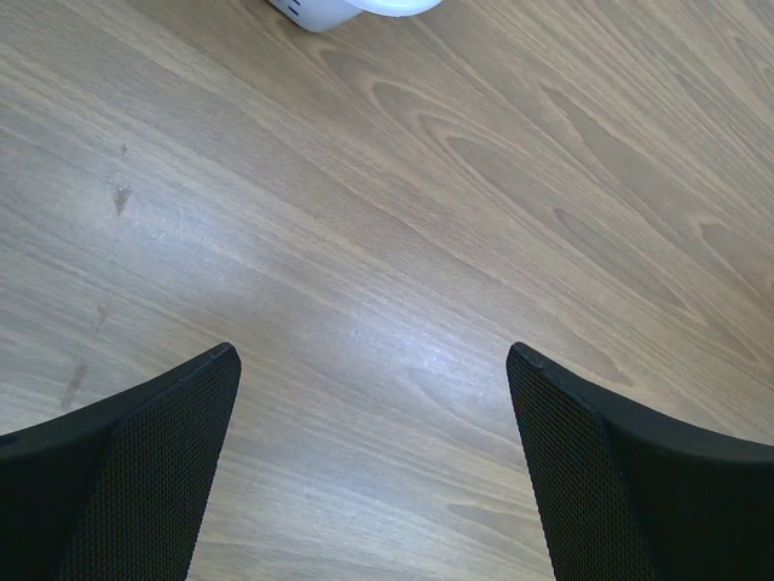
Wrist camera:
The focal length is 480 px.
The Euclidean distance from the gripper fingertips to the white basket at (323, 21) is 19.3 centimeters.
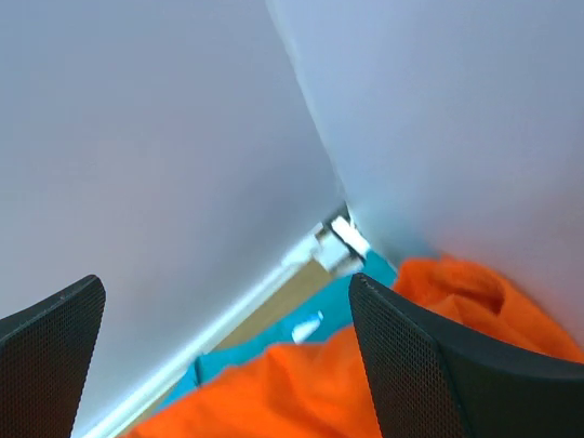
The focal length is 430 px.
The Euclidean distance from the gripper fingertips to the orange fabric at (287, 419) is 9.8 centimeters.
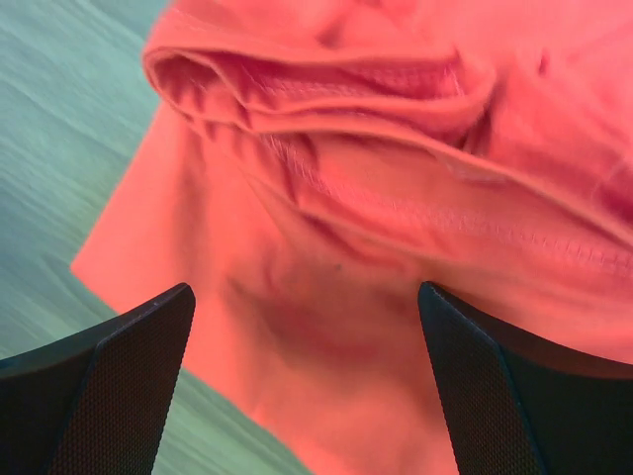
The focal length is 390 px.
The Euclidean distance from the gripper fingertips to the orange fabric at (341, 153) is 5.3 centimeters.
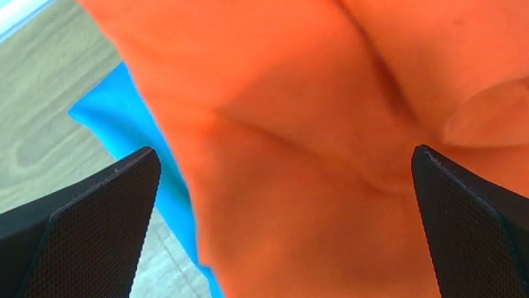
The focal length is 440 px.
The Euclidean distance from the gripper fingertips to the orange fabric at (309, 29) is 5.7 centimeters.
